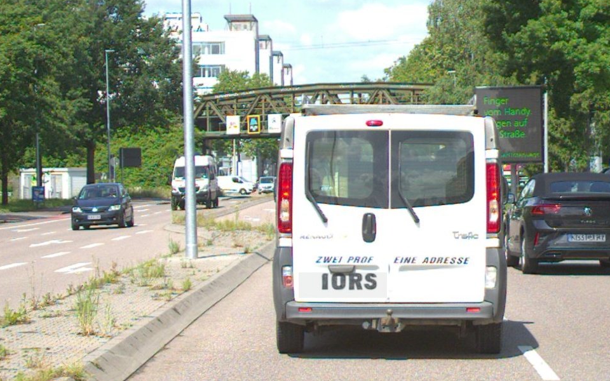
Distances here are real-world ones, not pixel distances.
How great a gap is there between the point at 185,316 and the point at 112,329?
258 cm

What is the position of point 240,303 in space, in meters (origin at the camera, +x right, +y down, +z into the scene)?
(-0.71, 1.24, 24.14)

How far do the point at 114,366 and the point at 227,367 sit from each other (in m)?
1.57

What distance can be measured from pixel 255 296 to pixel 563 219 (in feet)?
23.1

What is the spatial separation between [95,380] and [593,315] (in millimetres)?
9346

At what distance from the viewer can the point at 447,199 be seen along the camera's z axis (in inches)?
743

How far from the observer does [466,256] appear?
16.6m

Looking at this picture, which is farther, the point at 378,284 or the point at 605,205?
the point at 605,205

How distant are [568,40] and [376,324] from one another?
173 ft

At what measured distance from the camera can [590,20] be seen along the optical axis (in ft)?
226

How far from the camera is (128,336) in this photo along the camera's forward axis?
17.2m

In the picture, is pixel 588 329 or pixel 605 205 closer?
pixel 588 329

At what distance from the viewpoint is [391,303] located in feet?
54.4

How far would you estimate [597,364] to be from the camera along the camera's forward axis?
55.0 feet

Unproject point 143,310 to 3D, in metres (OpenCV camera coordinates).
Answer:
(-1.51, 1.12, 20.46)

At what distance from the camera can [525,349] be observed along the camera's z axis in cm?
1797

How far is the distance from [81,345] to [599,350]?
4.38 meters

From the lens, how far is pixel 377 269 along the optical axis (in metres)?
16.5

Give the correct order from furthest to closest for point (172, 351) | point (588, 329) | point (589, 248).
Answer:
point (589, 248)
point (588, 329)
point (172, 351)

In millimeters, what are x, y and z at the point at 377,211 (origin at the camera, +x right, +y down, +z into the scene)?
(552, 159, 16566)

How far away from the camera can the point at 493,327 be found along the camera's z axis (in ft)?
55.7

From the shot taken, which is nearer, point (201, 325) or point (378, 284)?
point (378, 284)

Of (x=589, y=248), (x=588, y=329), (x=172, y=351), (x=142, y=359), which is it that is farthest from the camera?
(x=589, y=248)
